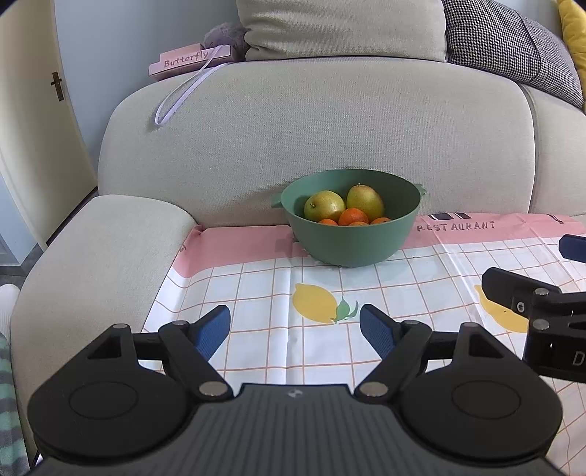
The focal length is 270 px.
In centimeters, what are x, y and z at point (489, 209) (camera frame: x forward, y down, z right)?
(45.5, -7.3, 39.8)

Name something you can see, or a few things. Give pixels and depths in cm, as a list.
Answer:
- green bowl (351, 241): 30.5 cm
- pink box (186, 62): 43.5 cm
- beige sofa (293, 128): 42.2 cm
- checked cloth (264, 293): 33.8 cm

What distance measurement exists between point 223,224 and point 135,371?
0.457 metres

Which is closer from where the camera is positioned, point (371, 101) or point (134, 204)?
point (371, 101)

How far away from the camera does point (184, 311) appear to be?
13.76 inches

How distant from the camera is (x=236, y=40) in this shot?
16.86 inches

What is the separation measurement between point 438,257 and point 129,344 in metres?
0.375

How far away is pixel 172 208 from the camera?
47.9cm

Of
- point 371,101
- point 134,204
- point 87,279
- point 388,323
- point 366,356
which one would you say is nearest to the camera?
point 388,323

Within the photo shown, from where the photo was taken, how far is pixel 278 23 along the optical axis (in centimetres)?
37.2

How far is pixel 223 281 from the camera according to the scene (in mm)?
369

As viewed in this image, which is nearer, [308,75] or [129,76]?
[308,75]

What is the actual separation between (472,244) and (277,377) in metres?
0.343

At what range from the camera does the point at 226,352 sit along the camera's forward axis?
280 mm

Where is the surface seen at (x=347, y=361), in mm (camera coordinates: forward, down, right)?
(254, 117, 52)

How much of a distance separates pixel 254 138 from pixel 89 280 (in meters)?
0.340

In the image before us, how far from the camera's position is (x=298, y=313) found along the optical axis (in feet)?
1.006

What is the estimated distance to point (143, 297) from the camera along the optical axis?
33.1 centimetres
